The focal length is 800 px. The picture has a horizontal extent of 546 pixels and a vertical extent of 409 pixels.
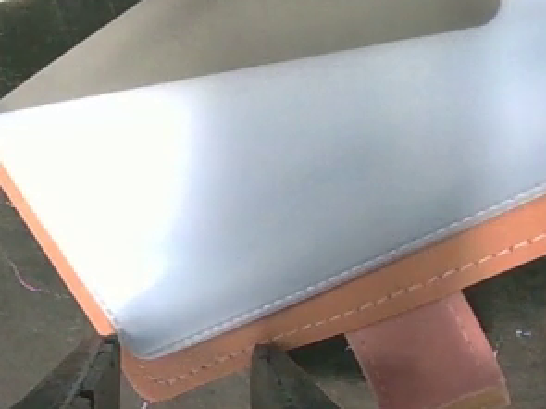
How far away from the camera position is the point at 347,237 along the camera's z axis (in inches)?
5.10

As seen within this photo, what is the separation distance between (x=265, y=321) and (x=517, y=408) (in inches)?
1.90

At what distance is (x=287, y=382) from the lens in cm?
11.7

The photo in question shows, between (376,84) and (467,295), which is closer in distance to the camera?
(376,84)

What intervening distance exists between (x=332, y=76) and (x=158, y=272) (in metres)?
0.045

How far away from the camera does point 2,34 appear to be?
126 mm

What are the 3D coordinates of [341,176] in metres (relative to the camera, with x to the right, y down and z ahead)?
(0.010, -0.004, 0.126)

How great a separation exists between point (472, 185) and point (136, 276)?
5.8cm

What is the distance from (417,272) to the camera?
0.429 ft

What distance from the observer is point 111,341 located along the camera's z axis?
0.140m

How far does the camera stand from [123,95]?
126 mm

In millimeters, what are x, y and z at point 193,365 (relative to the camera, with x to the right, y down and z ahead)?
(-15, 29, 144)

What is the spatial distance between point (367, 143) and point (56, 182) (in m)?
0.052

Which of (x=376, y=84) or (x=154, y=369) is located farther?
(x=154, y=369)

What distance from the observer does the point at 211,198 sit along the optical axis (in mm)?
131

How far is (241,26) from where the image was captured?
0.391 feet

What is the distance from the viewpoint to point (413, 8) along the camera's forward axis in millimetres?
114

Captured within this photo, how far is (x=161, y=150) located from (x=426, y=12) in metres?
0.045

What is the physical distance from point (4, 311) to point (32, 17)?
0.206 feet

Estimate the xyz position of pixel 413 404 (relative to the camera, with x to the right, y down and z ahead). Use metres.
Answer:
(0.023, 0.034, 0.135)
